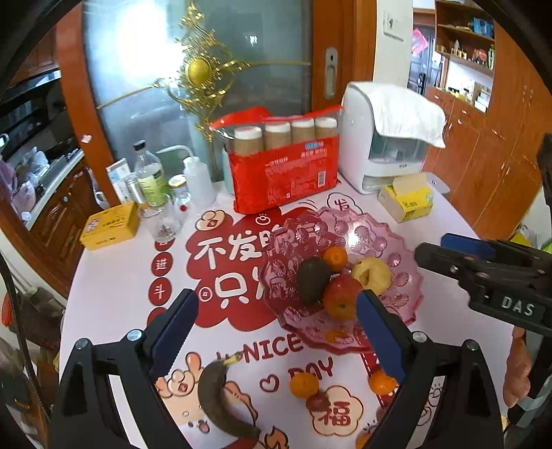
Compute the depth of the yellow pear-like fruit near [374, 275] in camera coordinates.
Answer:
30.3 cm
Checking: how far is the white appliance near [386, 145] from my camera right now?
Answer:
43.0 cm
camera to the yellow tissue box near [407, 202] distance pls
Answer:
44.1 cm
